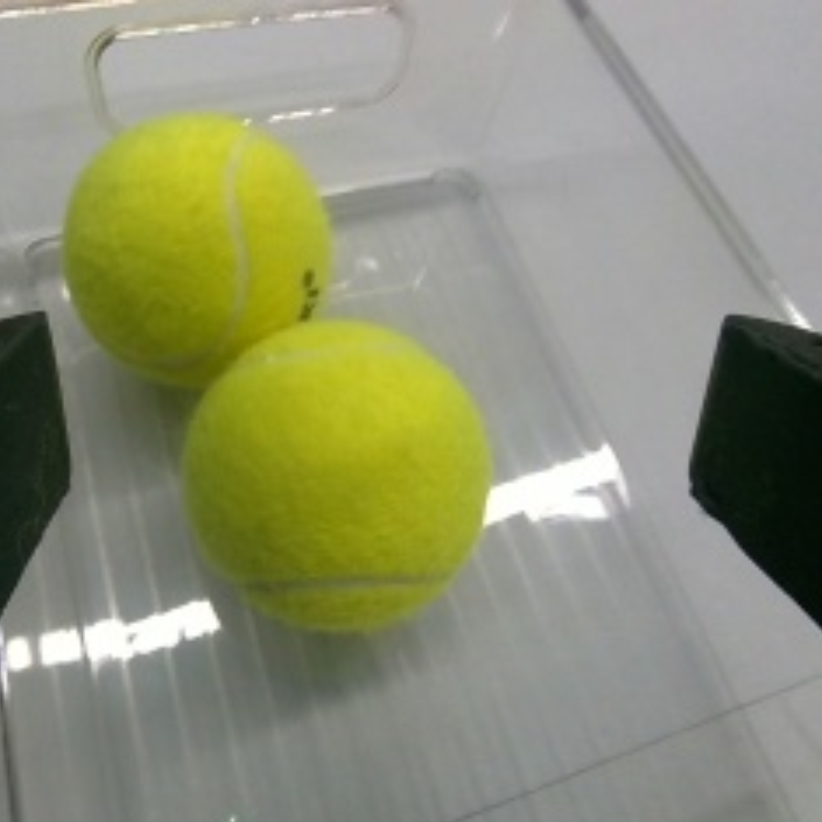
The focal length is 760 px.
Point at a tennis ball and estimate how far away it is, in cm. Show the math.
Location: (334, 449)
Opposite edges: (232, 370), (447, 585)
Size in the image = √((447 - 232)² + (585 - 370)²) = 304 px
Physical size ≈ 6.3 cm
Distance from the camera = focal length × physical size / size in the image = 760 × 6.3 / 304 = 15.8 cm
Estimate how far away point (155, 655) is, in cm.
18.1
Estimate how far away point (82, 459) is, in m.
0.202
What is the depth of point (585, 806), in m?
0.175
